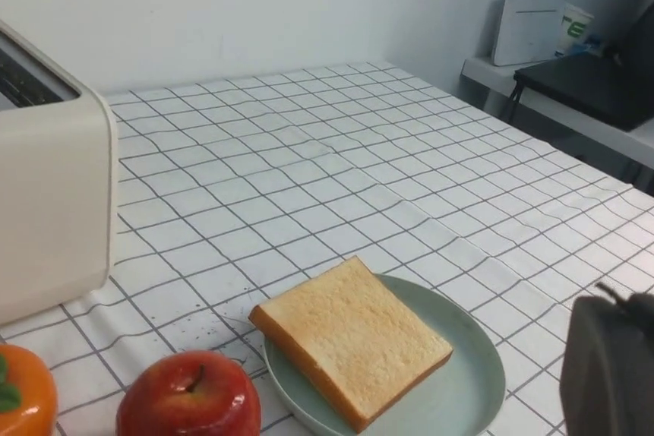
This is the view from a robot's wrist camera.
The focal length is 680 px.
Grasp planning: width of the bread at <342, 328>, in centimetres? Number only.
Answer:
11.1
